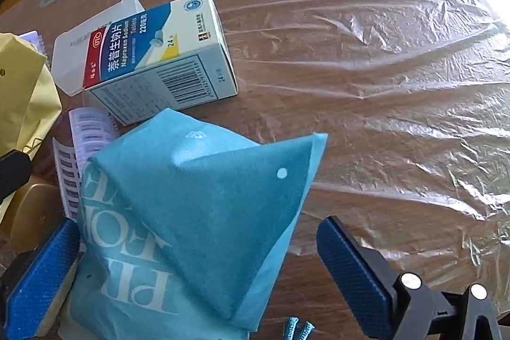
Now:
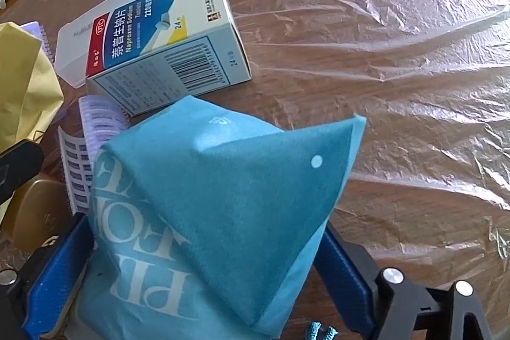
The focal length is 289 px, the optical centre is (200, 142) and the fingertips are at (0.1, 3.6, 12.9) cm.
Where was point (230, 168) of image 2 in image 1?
[203, 179]
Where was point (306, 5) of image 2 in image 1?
[292, 24]
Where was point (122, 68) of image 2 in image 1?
[118, 82]
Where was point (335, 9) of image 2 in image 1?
[320, 27]
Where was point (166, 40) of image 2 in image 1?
[159, 57]
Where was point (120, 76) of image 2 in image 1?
[115, 88]
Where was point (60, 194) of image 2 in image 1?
[55, 198]
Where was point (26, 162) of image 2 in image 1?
[15, 172]
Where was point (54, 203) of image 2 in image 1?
[49, 206]
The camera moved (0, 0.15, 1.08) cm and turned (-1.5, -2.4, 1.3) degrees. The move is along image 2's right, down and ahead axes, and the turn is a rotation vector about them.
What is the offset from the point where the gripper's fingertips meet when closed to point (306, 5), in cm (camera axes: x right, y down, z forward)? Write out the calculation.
In image 1: (292, 24)
Lens distortion: too large to triangulate
Depth by eye ~ 16.0 cm
Right of the camera ~ 6.7 cm
Down from the camera ~ -8.7 cm
Offset = (right, down, depth) - fingertips = (6.7, -8.7, 16.0) - (0.1, 3.6, 12.9) = (6.6, -12.3, 3.1) cm
Is that point where the fingertips would close? no
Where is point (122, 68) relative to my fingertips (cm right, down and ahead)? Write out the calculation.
In image 1: (118, 82)
Lens distortion: small
Without the rotation = (118, 82) rotated by (1.5, 2.4, -1.3) degrees = (129, 77)
Parallax in y = 77 - 68 = 9 px, too small to triangulate
Depth by eye ~ 13.2 cm
Right of the camera ~ -3.8 cm
Down from the camera ~ -3.5 cm
Offset = (right, down, depth) - fingertips = (-3.8, -3.5, 13.2) - (0.1, 3.6, 12.9) = (-3.9, -7.1, 0.3) cm
Is that point where the fingertips would close? no
